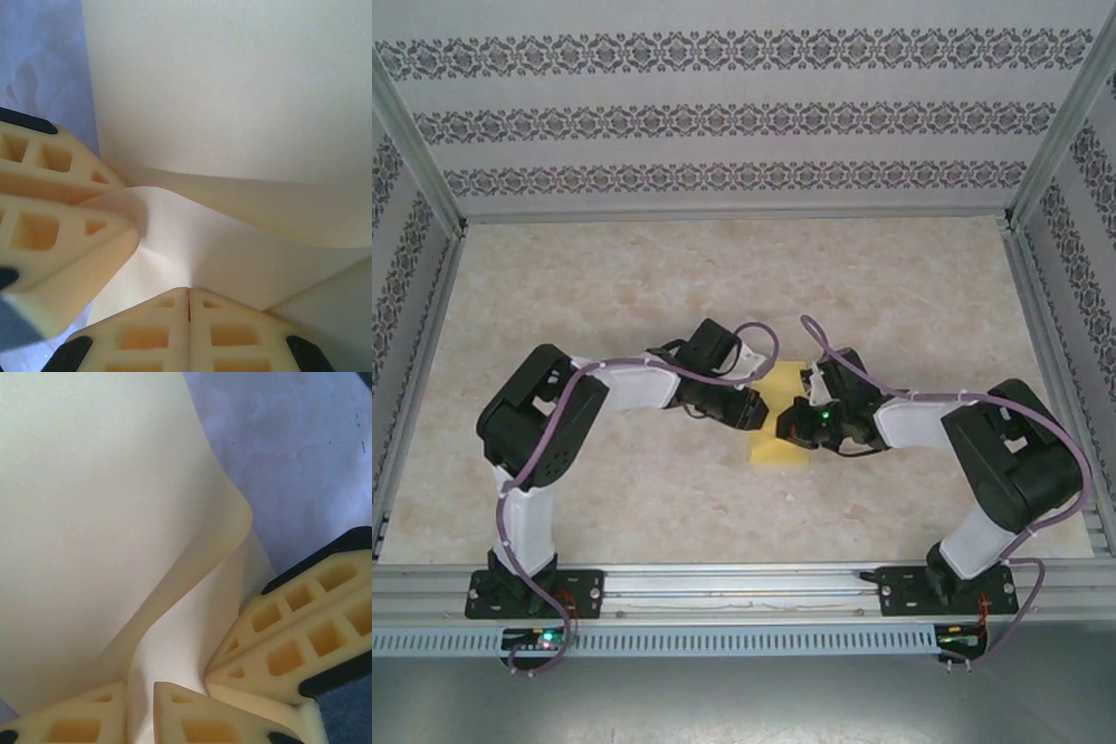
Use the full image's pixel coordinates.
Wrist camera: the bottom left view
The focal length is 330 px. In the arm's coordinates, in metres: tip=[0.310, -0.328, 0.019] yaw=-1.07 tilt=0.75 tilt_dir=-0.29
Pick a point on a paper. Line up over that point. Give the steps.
Paper: pixel (43, 498)
Where the gripper would land: (132, 693)
Offset right in the image ≈ -0.028 m
Offset up in the image ≈ 0.054 m
Image right, in the arm's axes = (cos(yaw), sin(yaw)) = (cos(-1.07), sin(-1.07)) = (0.480, -0.877)
Image up, in the arm's axes = (-sin(yaw), cos(yaw)) = (0.877, 0.480)
Move = offset right · image right + offset up · image up = -0.028 · (0.480, -0.877) + 0.054 · (0.877, 0.480) = (0.034, 0.050) m
New position = tip + move = (0.310, -0.328) + (0.034, 0.050) = (0.344, -0.278) m
Length of the move = √(0.034² + 0.050²) = 0.060 m
Lined up to begin with (within 0.02 m)? 0.060 ≥ 0.02, so no
